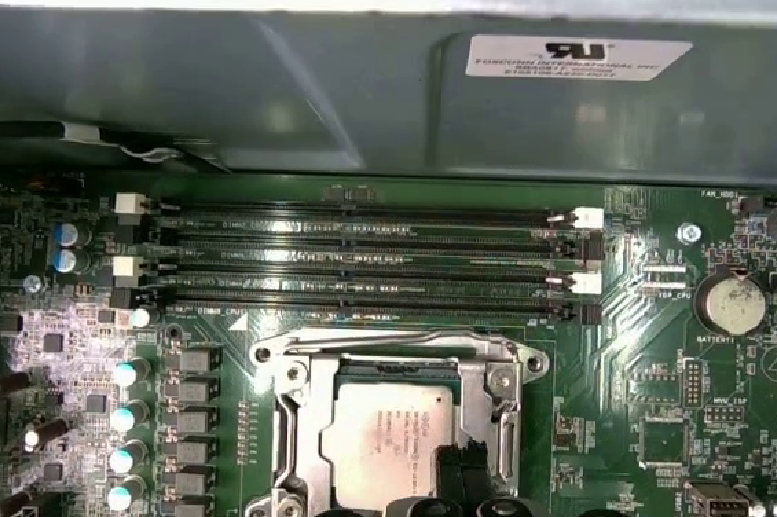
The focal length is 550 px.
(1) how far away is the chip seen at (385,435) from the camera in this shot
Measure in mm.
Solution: 180mm.
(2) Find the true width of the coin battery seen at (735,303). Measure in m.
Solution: 0.023m.
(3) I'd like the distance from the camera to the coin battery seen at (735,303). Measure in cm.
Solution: 18.1cm.
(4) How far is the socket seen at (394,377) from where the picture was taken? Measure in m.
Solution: 0.184m.
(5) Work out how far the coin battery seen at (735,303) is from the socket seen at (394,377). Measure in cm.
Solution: 11.7cm.
